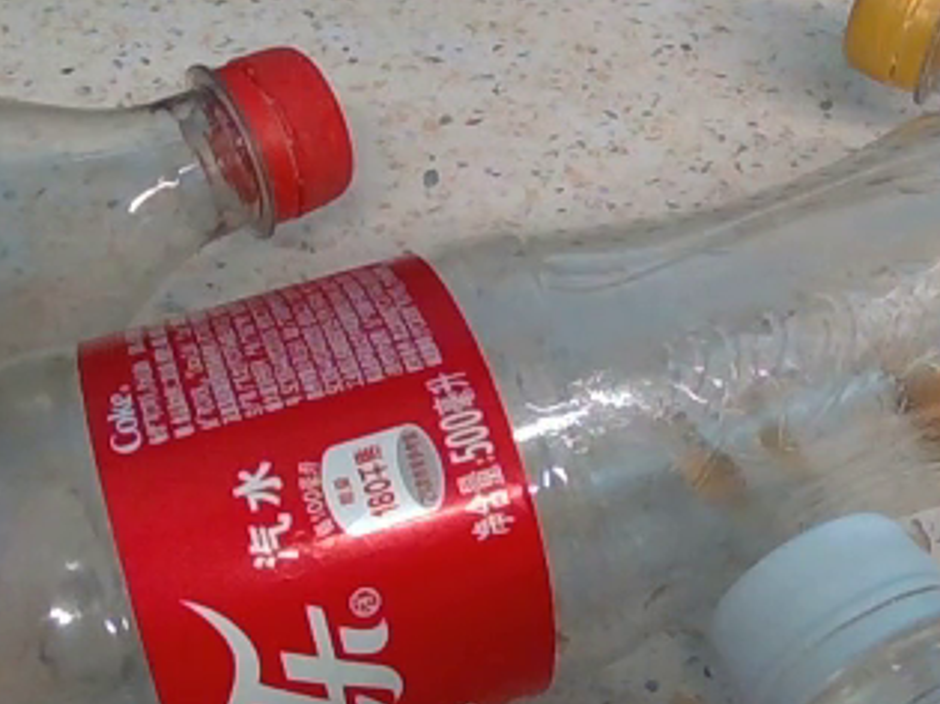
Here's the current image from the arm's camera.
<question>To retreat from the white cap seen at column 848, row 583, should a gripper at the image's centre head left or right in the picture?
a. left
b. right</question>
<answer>a. left</answer>
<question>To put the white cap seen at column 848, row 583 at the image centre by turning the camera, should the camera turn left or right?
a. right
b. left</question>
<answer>a. right</answer>
